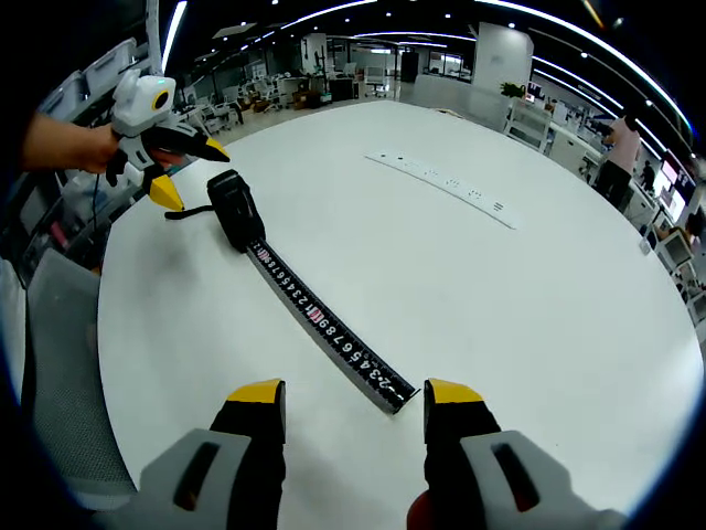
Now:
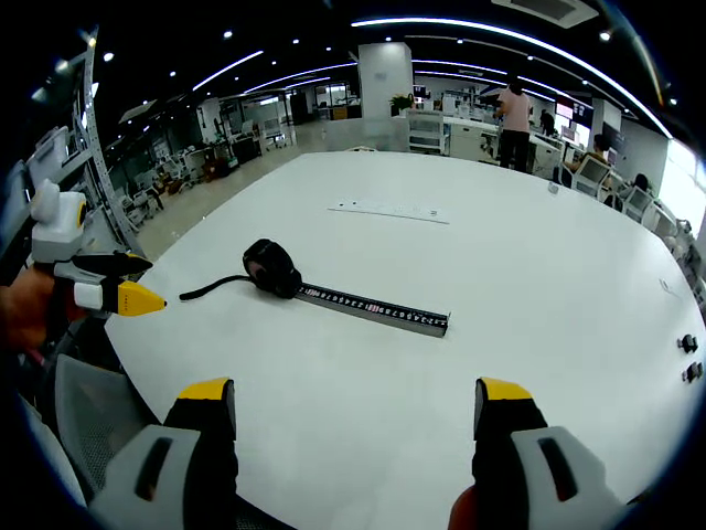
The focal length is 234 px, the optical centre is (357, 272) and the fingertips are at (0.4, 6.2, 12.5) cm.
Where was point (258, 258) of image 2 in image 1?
[211, 192]
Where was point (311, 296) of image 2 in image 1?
[259, 260]
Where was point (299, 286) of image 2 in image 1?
[257, 241]
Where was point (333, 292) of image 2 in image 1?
[284, 266]
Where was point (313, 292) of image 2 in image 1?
[265, 255]
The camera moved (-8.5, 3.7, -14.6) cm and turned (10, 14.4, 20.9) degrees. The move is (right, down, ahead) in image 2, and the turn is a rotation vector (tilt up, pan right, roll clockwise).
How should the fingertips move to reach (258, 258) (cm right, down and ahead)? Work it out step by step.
Match in image 1: (211, 192)
Lens distortion: too large to triangulate
Estimated depth ~ 32.0 cm
Right of the camera ~ -14.4 cm
Down from the camera ~ -1.9 cm
Offset = (right, down, depth) - fingertips = (-14.4, -1.9, 32.0) - (0.4, 6.2, 12.5) = (-14.8, -8.1, 19.5) cm
Would the fingertips close on that exact spot? no
